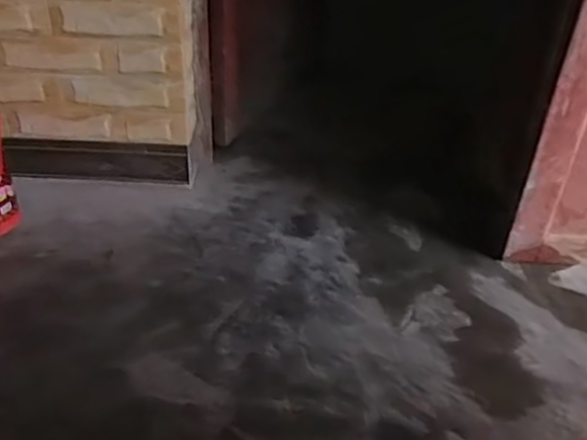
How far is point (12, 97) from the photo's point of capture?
56.92 inches

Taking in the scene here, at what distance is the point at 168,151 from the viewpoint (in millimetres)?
1591

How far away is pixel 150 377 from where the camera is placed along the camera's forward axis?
113.3cm

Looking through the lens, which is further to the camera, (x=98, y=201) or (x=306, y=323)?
(x=98, y=201)

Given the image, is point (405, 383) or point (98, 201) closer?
point (405, 383)

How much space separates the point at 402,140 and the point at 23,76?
42.81 inches

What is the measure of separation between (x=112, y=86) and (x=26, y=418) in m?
0.778

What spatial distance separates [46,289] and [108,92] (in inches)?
19.27

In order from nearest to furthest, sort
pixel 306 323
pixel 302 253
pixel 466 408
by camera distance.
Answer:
pixel 466 408 < pixel 306 323 < pixel 302 253

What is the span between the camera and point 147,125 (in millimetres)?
1545

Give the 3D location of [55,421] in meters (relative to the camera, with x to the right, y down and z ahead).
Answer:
(-0.531, 0.443, 1.359)

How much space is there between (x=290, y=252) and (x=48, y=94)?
0.723m

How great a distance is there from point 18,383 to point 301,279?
0.669m

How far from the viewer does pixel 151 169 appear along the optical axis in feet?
5.350

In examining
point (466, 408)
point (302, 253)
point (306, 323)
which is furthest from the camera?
point (302, 253)

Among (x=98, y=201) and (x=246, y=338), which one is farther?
(x=98, y=201)

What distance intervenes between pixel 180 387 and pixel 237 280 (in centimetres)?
33.3

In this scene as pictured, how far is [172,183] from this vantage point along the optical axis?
164.8cm

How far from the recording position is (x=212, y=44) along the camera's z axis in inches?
61.85

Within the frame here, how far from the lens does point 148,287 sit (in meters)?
1.411

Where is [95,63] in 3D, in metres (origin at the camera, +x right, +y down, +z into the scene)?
(-0.476, -0.374, 1.394)

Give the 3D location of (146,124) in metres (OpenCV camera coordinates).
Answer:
(-0.385, -0.252, 1.544)

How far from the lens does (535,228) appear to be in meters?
1.499
